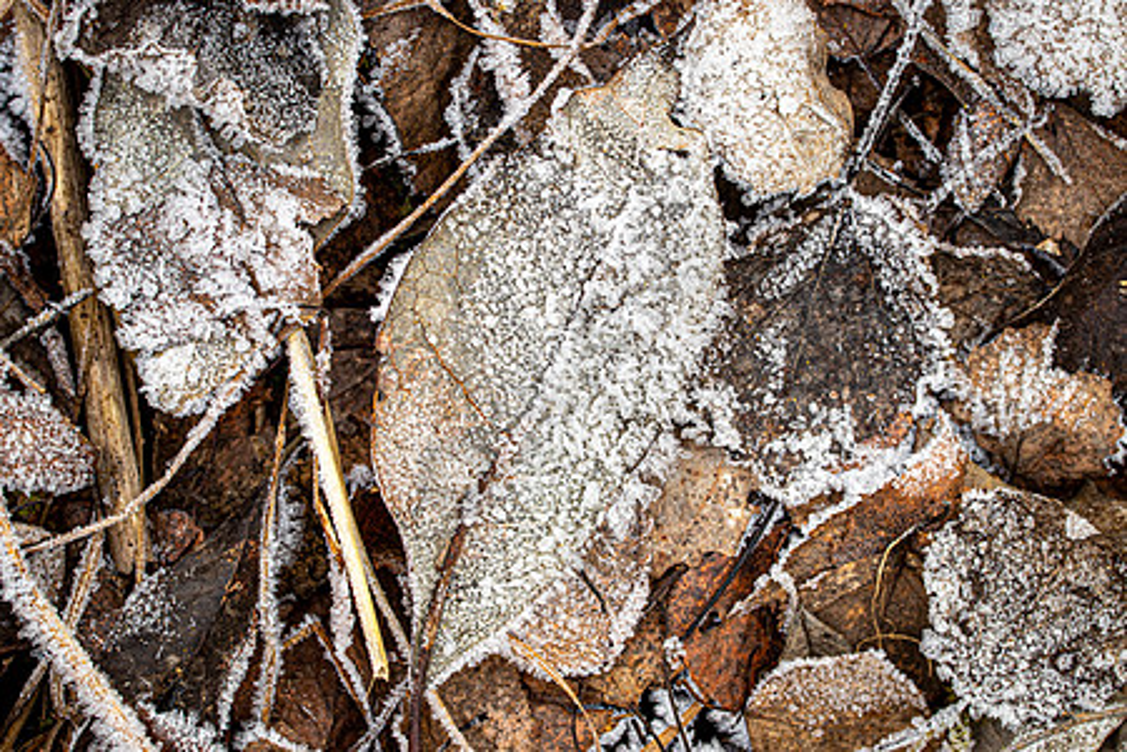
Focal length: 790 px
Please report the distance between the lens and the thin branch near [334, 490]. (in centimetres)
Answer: Around 9.5 centimetres
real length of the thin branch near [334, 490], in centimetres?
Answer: Around 4.3 centimetres
